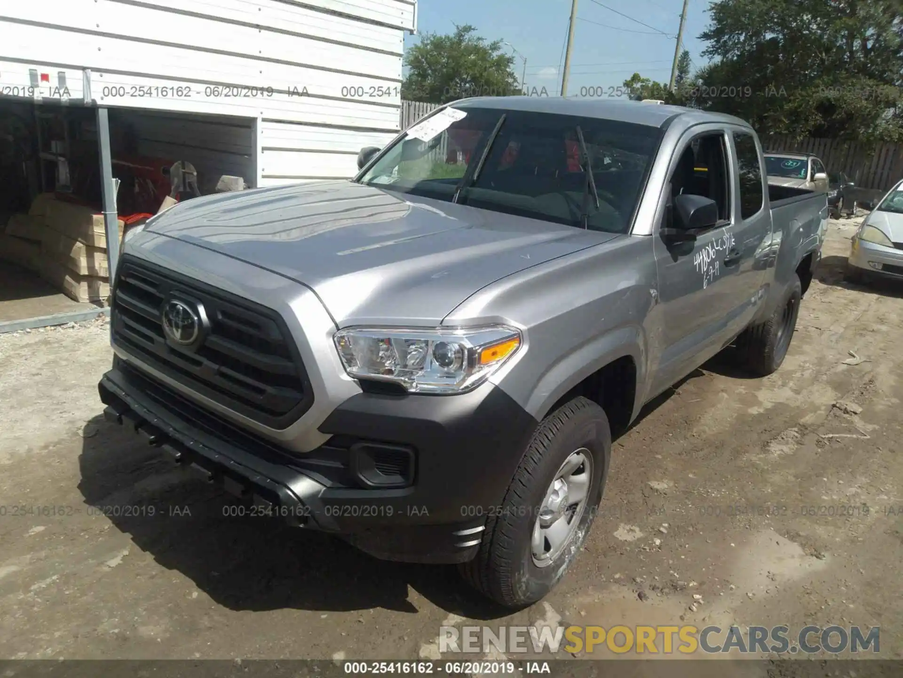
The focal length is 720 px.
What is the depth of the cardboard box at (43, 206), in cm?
727.0
